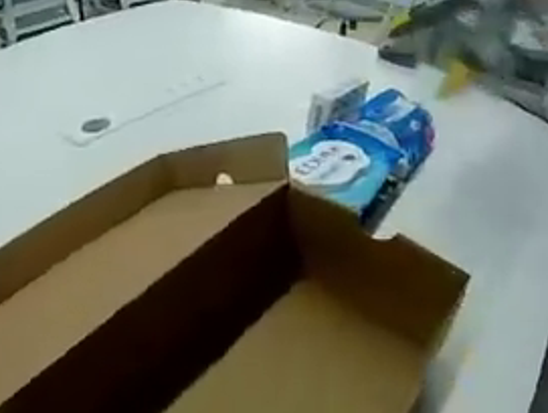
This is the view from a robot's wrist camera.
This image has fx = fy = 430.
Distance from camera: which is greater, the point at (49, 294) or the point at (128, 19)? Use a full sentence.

In terms of distance to the camera, between the point at (49, 294) and the point at (128, 19) the larger belongs to the point at (128, 19).

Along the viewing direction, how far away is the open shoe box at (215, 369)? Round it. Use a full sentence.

The range from the camera to the open shoe box at (215, 369) is 29 centimeters.

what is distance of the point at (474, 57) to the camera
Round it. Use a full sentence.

The distance from the camera to the point at (474, 57) is 43 centimeters.

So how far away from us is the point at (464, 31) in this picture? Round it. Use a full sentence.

The z-distance from the camera to the point at (464, 31) is 43 centimeters.

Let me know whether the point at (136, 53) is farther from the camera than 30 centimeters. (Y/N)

Y

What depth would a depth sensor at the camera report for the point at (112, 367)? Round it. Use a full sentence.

The point at (112, 367) sits 22 centimeters from the camera.

